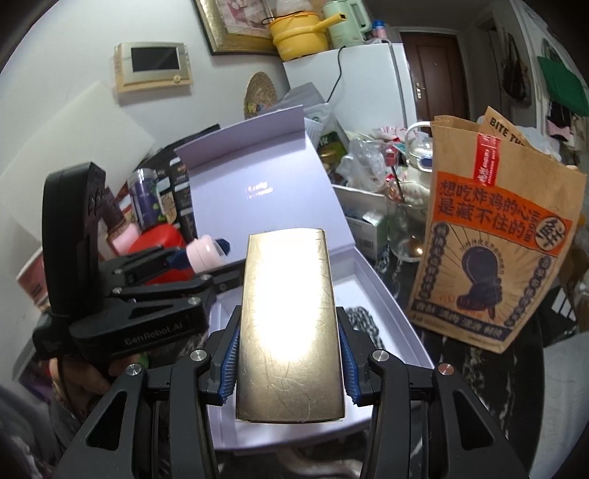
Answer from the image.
Measured across, the shiny gold box comes to 0.043 metres.
Between the brown paper bag near column 483, row 221 and the shiny gold box, the greater distance from the camera belongs to the brown paper bag.
